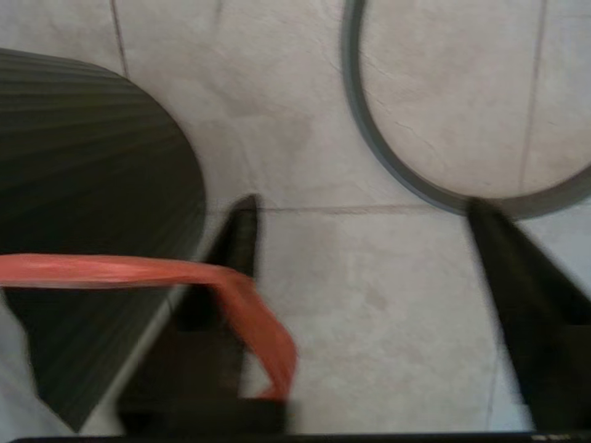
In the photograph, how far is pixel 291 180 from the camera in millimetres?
317

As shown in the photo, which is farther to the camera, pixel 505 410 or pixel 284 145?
pixel 505 410

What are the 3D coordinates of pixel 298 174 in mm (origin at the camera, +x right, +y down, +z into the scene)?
(3, -37, 315)

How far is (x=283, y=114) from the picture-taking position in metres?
0.300

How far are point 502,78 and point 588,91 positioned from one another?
0.069 metres

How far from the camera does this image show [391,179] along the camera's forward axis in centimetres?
31.2

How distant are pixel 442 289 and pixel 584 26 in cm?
22.9

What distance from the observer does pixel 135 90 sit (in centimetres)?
27.9

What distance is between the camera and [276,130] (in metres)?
0.305

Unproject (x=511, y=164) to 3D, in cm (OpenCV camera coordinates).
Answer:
(17.2, -4.5, 30.0)

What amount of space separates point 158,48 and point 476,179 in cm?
25.7

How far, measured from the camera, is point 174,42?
287mm

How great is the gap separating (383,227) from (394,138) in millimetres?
74

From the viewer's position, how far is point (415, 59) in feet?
0.917

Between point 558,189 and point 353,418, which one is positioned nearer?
point 558,189

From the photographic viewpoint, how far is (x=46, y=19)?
28.4 centimetres
